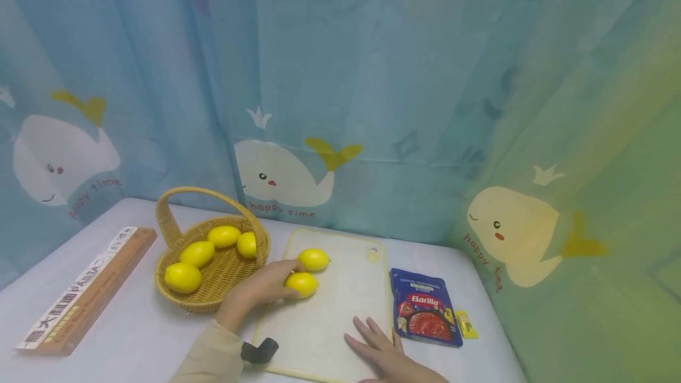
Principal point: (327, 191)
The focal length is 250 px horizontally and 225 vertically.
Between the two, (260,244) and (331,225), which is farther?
(331,225)

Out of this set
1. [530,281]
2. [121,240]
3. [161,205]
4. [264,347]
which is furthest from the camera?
[121,240]

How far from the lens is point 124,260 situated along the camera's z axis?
536mm

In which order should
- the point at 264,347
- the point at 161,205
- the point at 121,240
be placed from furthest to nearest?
the point at 121,240 → the point at 161,205 → the point at 264,347

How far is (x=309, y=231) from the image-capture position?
718mm

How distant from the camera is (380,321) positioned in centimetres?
51.6

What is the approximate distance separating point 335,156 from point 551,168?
405 mm

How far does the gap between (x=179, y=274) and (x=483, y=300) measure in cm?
67.3

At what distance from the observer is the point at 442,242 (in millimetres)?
769

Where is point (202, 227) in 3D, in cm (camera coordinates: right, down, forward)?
(-29.6, 9.5, 59.9)

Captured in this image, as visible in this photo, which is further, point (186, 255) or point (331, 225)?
point (331, 225)

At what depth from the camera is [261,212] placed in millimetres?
713

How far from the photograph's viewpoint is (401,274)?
619 millimetres

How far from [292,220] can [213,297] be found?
0.951 ft

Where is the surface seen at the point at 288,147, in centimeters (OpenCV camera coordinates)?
(-8.1, -10.1, 52.2)

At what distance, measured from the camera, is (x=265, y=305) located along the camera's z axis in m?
0.521

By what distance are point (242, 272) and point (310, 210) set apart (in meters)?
0.233

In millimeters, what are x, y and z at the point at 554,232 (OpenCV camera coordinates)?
(441, 90, 492)

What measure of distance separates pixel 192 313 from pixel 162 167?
1.364ft

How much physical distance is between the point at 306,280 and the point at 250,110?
39.9 centimetres

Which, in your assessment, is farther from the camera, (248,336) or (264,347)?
(248,336)

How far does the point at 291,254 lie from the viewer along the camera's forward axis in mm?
624

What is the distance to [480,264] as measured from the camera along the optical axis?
0.693 metres
